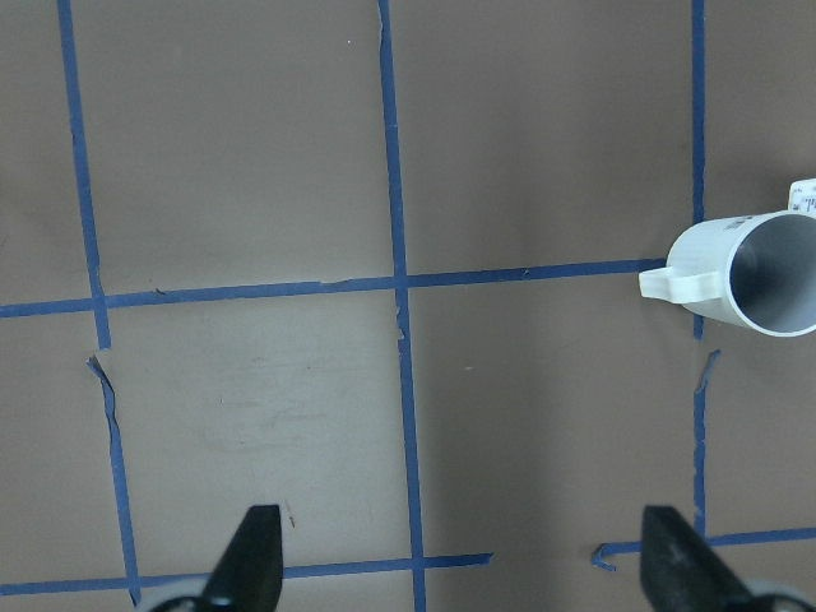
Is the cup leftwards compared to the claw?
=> nope
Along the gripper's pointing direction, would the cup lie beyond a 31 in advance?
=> nope
